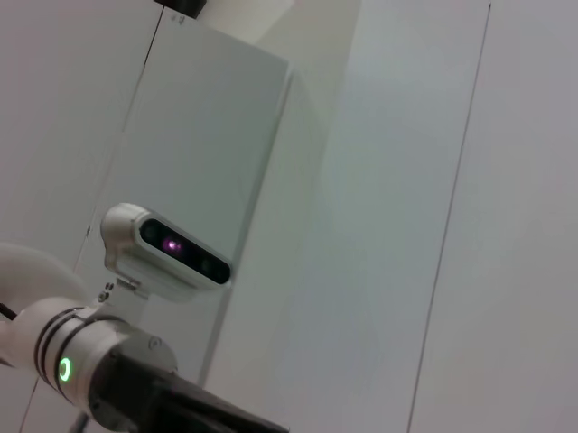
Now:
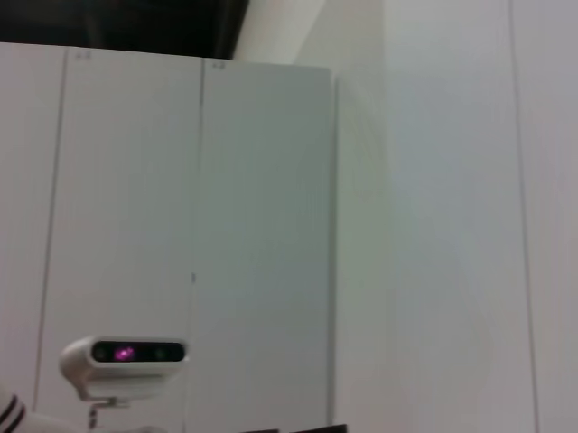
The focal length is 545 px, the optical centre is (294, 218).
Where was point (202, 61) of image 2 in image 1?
[163, 9]
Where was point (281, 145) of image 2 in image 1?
[219, 120]
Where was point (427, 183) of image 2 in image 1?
[357, 194]
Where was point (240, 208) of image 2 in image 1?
[158, 171]
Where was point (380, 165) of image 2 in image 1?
[314, 167]
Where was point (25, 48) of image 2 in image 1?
out of view
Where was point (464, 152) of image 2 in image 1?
[402, 172]
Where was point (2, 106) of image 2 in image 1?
out of view
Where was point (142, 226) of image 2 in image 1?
[45, 158]
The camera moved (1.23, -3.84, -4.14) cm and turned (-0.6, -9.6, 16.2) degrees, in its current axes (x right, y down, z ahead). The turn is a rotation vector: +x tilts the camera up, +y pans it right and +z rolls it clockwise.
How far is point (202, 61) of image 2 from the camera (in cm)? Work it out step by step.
In image 1: (163, 9)
Lens distortion: small
Without the rotation = (163, 9) rotated by (0.6, 9.6, -16.2) degrees = (203, 41)
Shift in y = 41 - 61 = -20 px
Pixels from centre = 41 - 218 = -177 px
Depth = (focal length × move down - pixels from centre × move ahead) / shift = (545 × (-3.84) - (-177) × (-4.14)) / (-20) = (-2092.8 - 732.78) / (-20) = -2825.58 / (-20) = 141.3 cm
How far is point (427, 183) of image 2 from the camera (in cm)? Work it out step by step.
In image 1: (357, 194)
Lens distortion: small
Without the rotation = (357, 194) rotated by (0.6, 9.6, -16.2) degrees = (441, 157)
Shift in y = 157 - 183 = -26 px
Pixels from centre = 157 - 218 = -61 px
Depth = (focal length × move down - pixels from centre × move ahead) / shift = (545 × (-3.84) - (-61) × (-4.14)) / (-26) = (-2092.8 - 252.54) / (-26) = -2345.34 / (-26) = 90.2 cm
